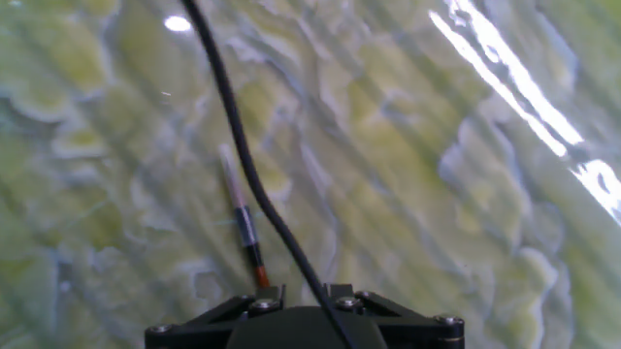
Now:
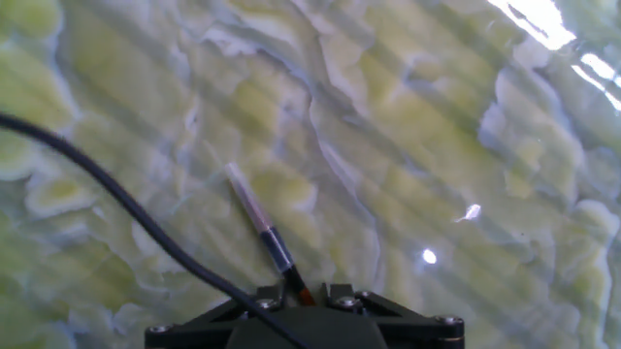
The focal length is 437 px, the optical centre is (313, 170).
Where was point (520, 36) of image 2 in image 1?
[487, 93]
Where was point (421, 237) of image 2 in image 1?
[374, 247]
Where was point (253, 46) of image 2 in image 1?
[264, 56]
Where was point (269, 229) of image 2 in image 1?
[243, 207]
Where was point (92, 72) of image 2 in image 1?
[133, 51]
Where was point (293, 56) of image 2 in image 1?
[295, 71]
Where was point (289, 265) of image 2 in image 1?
[253, 242]
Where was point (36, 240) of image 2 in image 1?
[50, 176]
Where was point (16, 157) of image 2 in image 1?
[54, 105]
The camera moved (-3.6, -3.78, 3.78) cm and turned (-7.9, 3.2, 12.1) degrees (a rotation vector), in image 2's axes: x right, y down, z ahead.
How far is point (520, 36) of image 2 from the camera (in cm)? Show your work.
Match in image 1: (487, 93)
Lens distortion: small
With the camera's turn undone = (487, 93) rotated by (7.9, -3.2, -12.1) degrees = (439, -2)
Parallax in x = 439 - 520 = -81 px
Pixels from centre = 439 - 313 = 126 px
Depth = (focal length * move right - pixels from centre * move ahead) / parallax = (437 * (-3.6) - 126 * 3.78) / (-81) = (-1573.2 - 476.28) / (-81) = -2049.48 / (-81) = 25.3 cm
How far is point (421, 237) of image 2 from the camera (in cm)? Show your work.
Match in image 1: (374, 247)
Lens distortion: small
With the camera's turn undone = (374, 247) rotated by (7.9, -3.2, -12.1) degrees = (357, 174)
Parallax in x = 357 - 421 = -64 px
Pixels from centre = 357 - 313 = 44 px
Depth = (focal length * move right - pixels from centre * move ahead) / parallax = (437 * (-3.6) - 44 * 3.78) / (-64) = (-1573.2 - 166.32) / (-64) = -1739.52 / (-64) = 27.2 cm
